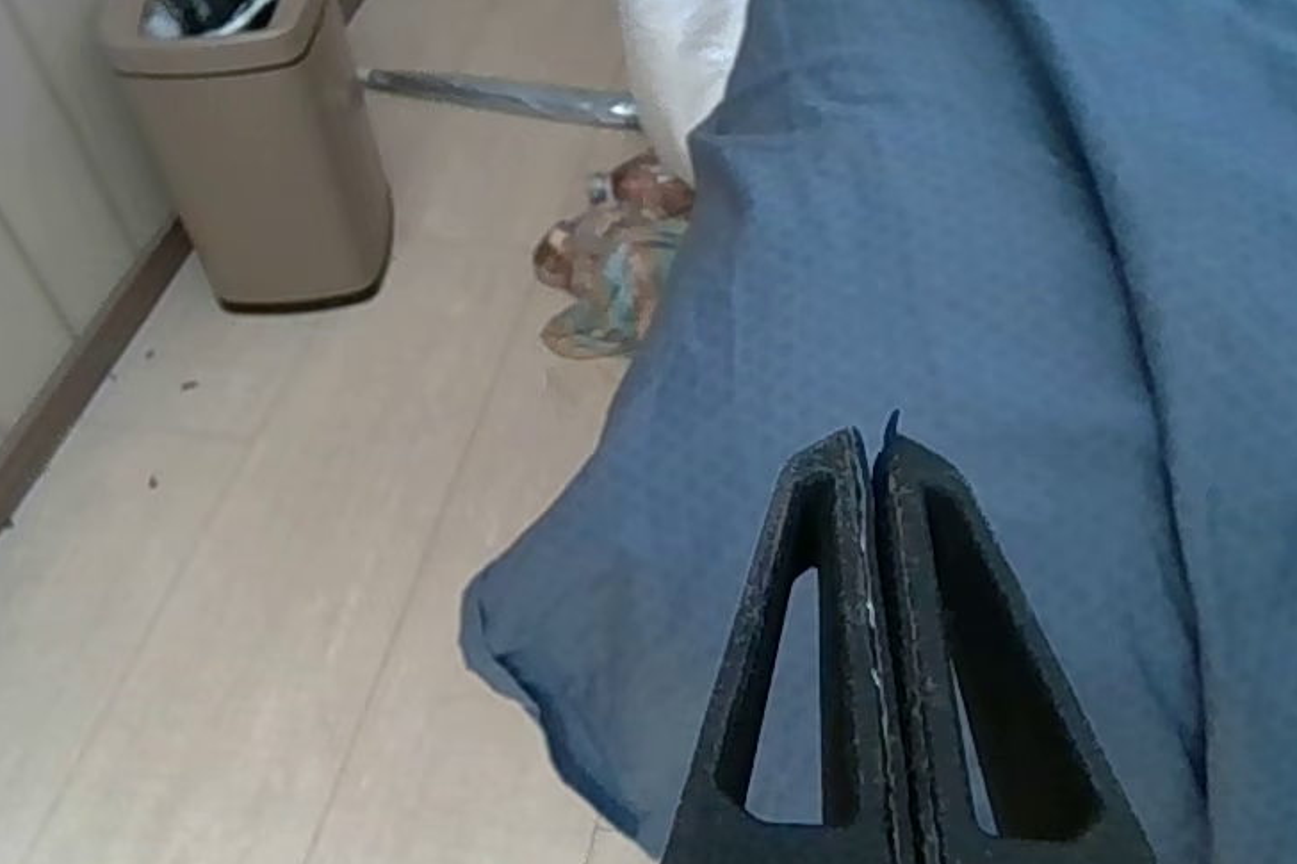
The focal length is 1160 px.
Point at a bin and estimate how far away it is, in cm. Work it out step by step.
Position in the image: (246, 125)
Edges: (148, 147), (364, 87)
Size in the image = √((364 - 148)² + (147 - 87)²) = 224 px
Real size ≈ 21.5 cm
Depth = focal length × real size / size in the image = 1160 × 21.5 / 224 = 111.3 cm
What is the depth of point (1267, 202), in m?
0.362
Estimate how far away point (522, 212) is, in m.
1.393
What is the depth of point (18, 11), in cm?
104.5
